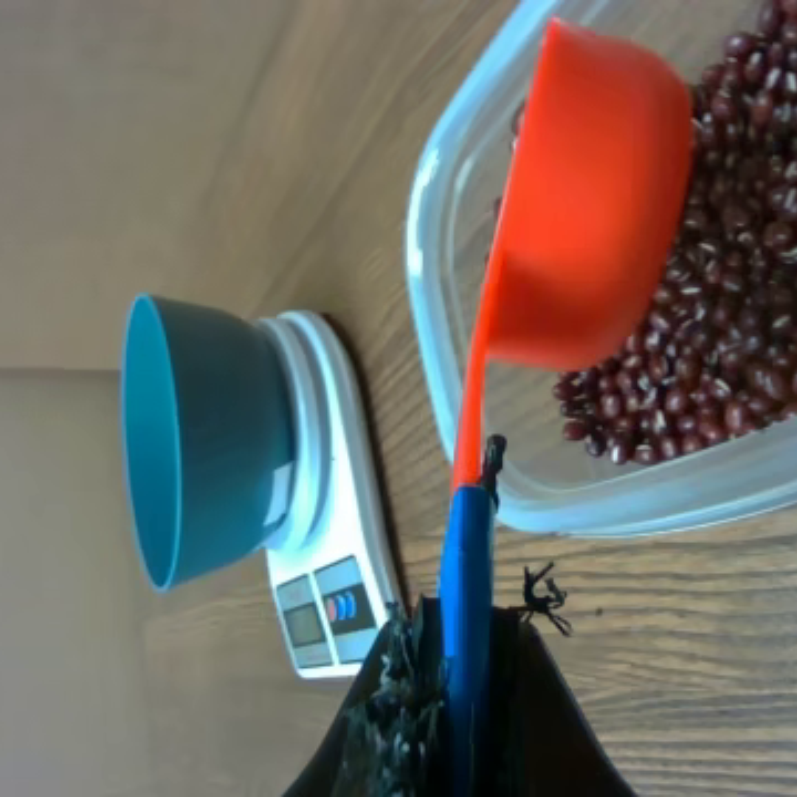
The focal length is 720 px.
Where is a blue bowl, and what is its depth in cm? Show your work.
Pixel: (206, 412)
Edge pixels: (208, 308), (208, 572)
Size in pixels = 572 - 308 = 264 px
Real size ≈ 14.0 cm
Distance from the camera = focal length · real size / size in pixels = 720 · 14.0 / 264 = 38.2 cm
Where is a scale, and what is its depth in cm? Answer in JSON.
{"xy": [328, 552], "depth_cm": 40.4}
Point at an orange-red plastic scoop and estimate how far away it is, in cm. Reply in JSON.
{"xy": [601, 167], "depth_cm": 12.5}
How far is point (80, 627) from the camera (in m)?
1.02
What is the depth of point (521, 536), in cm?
29.6
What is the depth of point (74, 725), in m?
0.99
